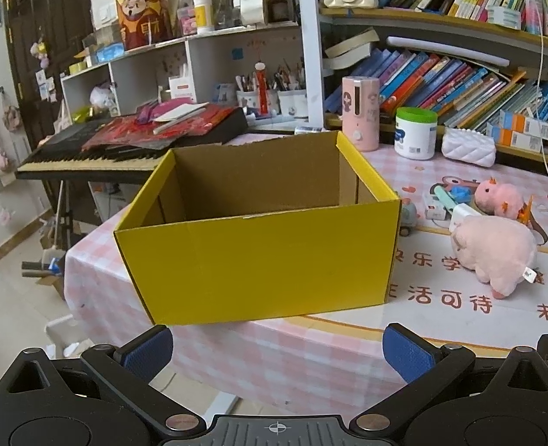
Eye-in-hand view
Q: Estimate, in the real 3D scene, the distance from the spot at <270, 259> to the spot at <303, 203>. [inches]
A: Around 8.7 inches.
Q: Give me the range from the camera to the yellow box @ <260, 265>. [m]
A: It's roughly 0.270 metres from the lens.
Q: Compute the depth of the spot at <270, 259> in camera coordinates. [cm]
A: The depth is 26.7 centimetres.
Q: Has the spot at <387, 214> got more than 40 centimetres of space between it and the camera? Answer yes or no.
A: No.
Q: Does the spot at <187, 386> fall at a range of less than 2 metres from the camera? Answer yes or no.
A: Yes.
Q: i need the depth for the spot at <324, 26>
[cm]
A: About 70.4 centimetres from the camera.
